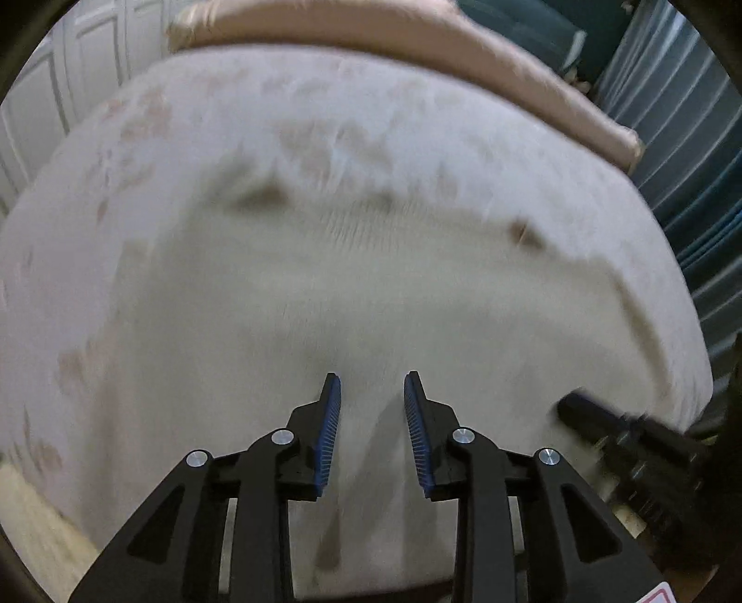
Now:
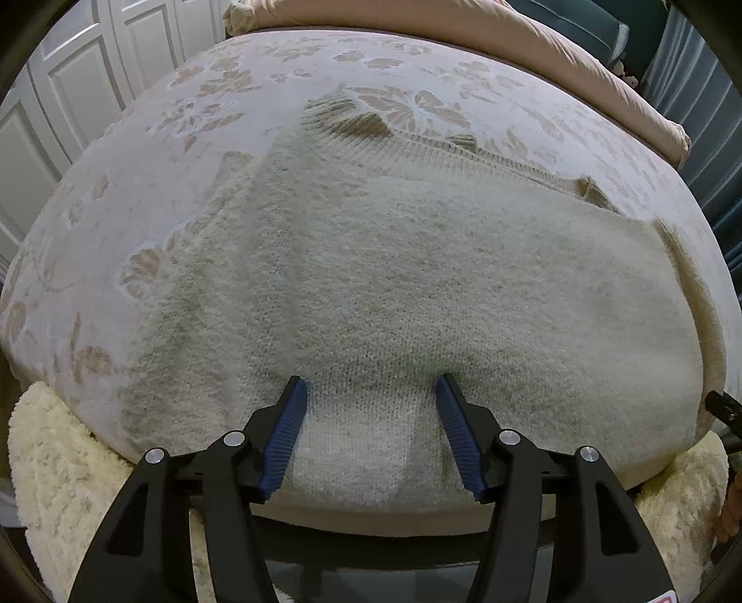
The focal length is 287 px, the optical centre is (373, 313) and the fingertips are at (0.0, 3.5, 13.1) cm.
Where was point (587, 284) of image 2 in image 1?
[514, 359]
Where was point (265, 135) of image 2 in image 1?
[170, 206]
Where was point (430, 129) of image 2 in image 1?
[347, 175]
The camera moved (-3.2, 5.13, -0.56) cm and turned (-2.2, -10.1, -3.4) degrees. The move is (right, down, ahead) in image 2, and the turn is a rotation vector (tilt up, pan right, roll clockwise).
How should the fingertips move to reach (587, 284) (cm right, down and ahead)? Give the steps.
Match in image 1: (514, 359)
Lens distortion: too large to triangulate
Depth ≈ 15.0 cm
Right of the camera ≈ 14.2 cm
Down from the camera ≈ -1.9 cm
Offset = (right, down, depth) − fingertips = (14.2, -1.9, 15.0) − (0.0, 3.5, 13.1) = (14.2, -5.4, 1.9) cm
If I closed now, would that point be between the fingertips? no
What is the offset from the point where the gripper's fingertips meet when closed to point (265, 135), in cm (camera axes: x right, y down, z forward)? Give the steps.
Match in image 1: (170, 206)
Lens distortion: too large to triangulate
Depth ≈ 21.7 cm
Right of the camera ≈ -10.0 cm
Down from the camera ≈ -16.6 cm
Offset = (right, down, depth) − fingertips = (-10.0, -16.6, 21.7) − (0.0, 3.5, 13.1) = (-10.0, -20.1, 8.6) cm
If I closed now, would that point be between the fingertips? no
